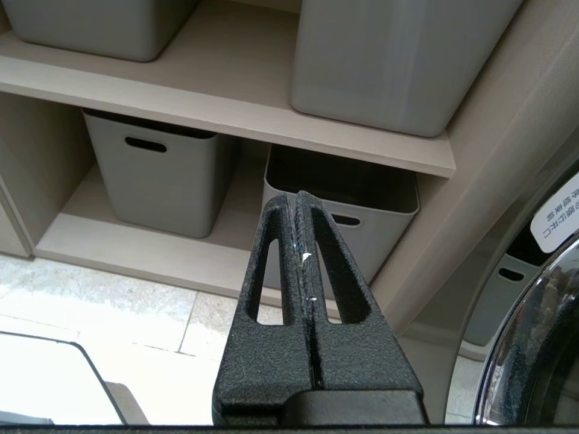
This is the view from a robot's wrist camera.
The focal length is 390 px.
[request] Depth of the spot at (274, 134) from the viewer?
[reply] The spot at (274, 134) is at a depth of 21.0 inches.
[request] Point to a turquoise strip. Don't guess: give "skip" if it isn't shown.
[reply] skip
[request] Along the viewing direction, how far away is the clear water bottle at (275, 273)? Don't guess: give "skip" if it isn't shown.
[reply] skip
[request] Do you have the grey tubs in sight?
[reply] yep
